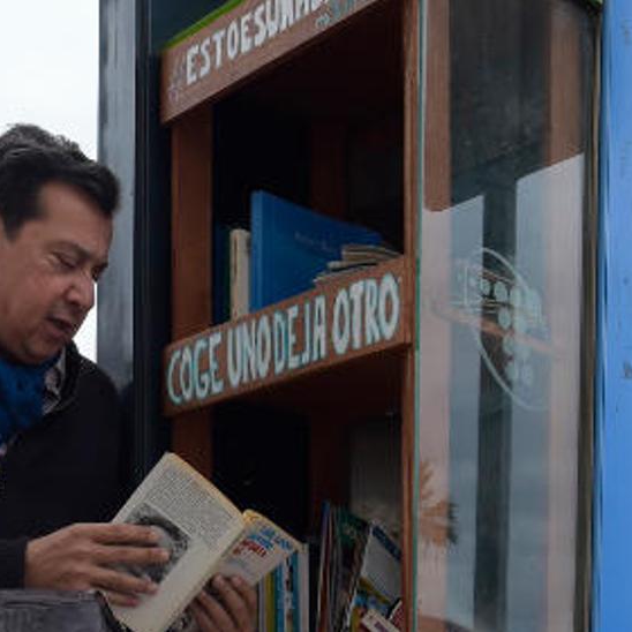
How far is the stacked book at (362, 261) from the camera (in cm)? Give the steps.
Opposite edges: (313, 281), (401, 253)
Real size: about 14.8 cm
Size in pixels = sqrt((401 - 313)^2 + (281 - 253)^2) = 92 px
Focal length: about 1450 px
Distance = focal length * real size / size in pixels = 1450 * 14.8 / 92 = 233.3 cm
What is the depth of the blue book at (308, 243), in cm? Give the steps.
Opposite edges: (250, 241), (383, 241)
Real size: about 22.7 cm
Size in pixels = 383 - 250 = 133 px
Distance = focal length * real size / size in pixels = 1450 * 22.7 / 133 = 247.5 cm
